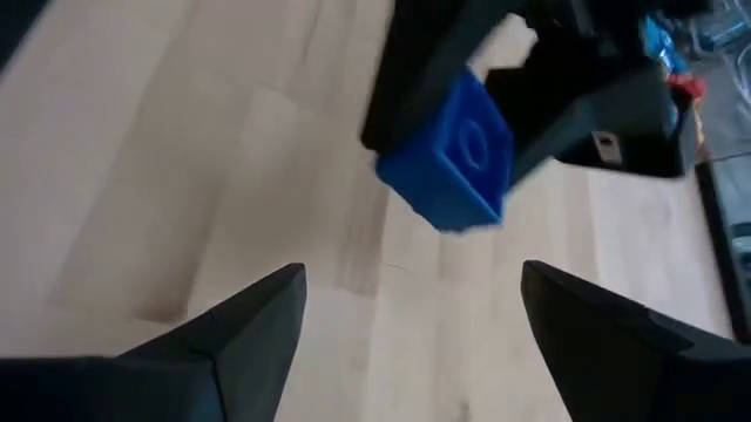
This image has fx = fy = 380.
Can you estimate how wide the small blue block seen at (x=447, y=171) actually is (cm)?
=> 3
